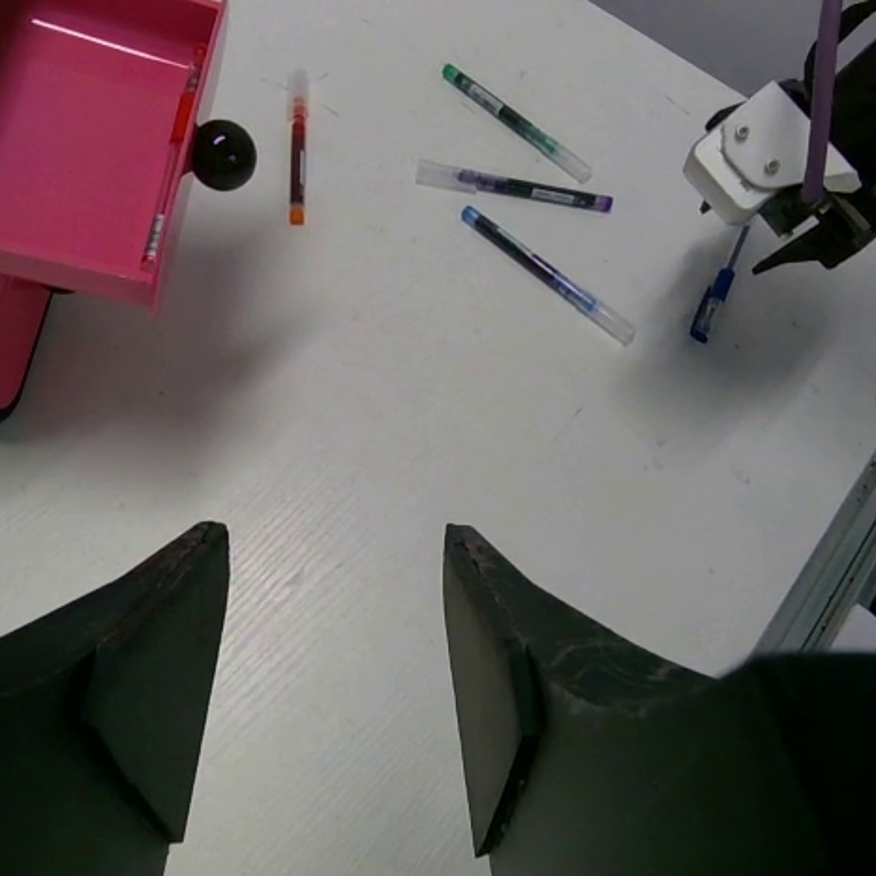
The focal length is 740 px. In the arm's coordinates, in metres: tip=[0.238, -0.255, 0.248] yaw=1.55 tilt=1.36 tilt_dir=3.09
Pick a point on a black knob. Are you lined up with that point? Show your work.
Black knob: pixel (224, 154)
Where the gripper would land, going straight down: (288, 712)
Offset right in the picture ≈ -0.044 m
Offset up in the picture ≈ 0.211 m
Picture right, in the arm's axes = (cos(yaw), sin(yaw)) = (cos(1.55), sin(1.55)) = (0.021, 1.000)
Picture up, in the arm's axes = (-sin(yaw), cos(yaw)) = (-1.000, 0.021)
Move = offset right * picture right + offset up * picture up = -0.044 * (0.021, 1.000) + 0.211 * (-1.000, 0.021) = (-0.212, -0.040) m
Goal = tip + move = (0.238, -0.255) + (-0.212, -0.040) = (0.026, -0.295) m
Length of the move = sqrt((-0.212)^2 + (-0.040)^2) = 0.216 m
Lined up (within 0.02 m)? 0.216 >= 0.02, so no
